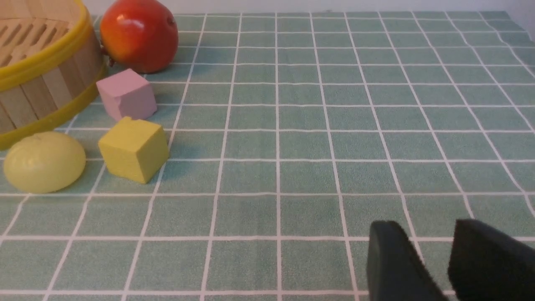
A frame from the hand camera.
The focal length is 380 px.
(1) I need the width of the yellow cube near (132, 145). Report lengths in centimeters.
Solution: 5
